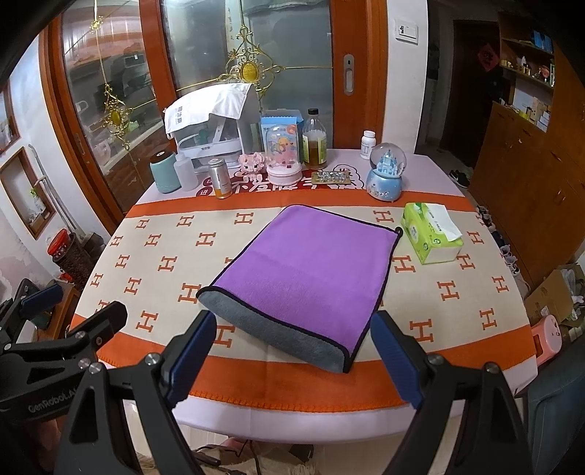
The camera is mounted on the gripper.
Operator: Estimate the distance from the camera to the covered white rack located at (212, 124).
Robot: 23.9 inches
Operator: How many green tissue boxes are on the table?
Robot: One
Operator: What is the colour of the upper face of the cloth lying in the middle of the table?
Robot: Purple
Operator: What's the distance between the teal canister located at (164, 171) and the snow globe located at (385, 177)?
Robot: 26.5 inches
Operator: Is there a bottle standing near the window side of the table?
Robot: Yes, a bottle stands near the window side of the table.
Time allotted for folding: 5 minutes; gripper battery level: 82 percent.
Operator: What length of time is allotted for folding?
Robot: The time allotted for folding is 5 minutes.
